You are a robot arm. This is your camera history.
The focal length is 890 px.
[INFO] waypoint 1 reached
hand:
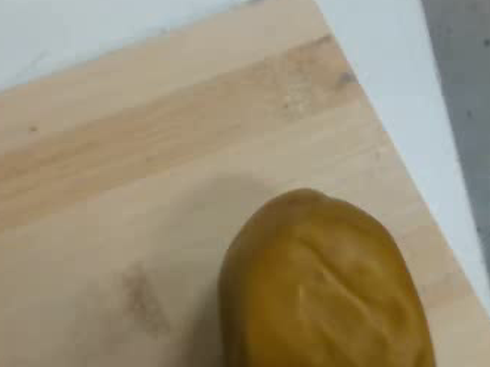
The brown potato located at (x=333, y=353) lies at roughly 207 mm from the camera.
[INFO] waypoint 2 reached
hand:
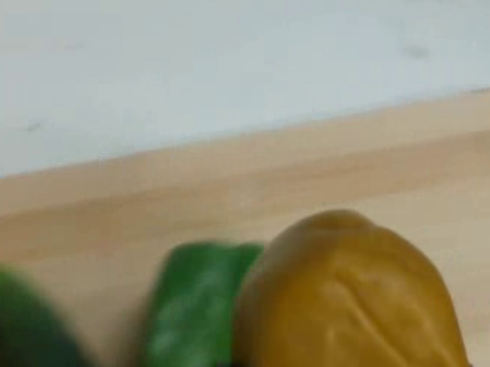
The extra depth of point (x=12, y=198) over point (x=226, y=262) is 61 mm.
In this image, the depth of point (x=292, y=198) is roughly 418 mm.
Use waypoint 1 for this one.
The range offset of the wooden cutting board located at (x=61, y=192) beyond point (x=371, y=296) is 55 mm.
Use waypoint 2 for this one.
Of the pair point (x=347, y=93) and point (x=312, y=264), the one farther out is point (x=347, y=93).
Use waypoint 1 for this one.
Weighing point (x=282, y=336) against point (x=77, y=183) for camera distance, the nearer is point (x=282, y=336).
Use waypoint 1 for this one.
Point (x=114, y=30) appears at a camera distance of 309 mm.
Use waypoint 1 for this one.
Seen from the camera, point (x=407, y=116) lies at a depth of 309 mm.
